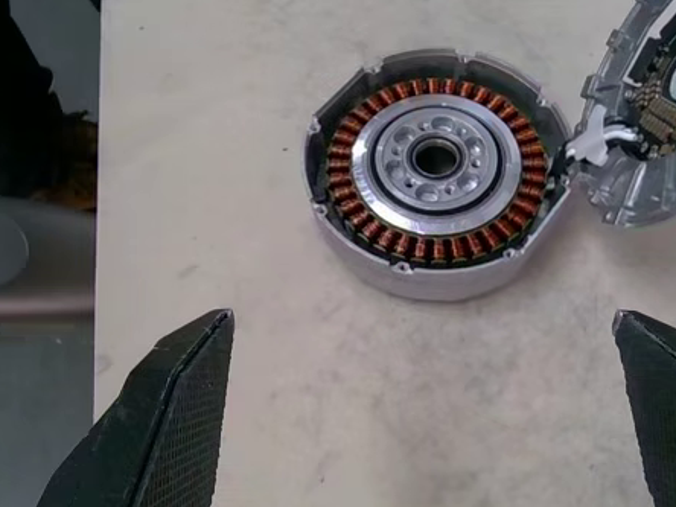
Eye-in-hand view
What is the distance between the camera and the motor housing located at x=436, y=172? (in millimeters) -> Estimated at 208 millimetres.
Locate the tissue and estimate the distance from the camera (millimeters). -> I can't answer that: there isn't a tissue in the photo.
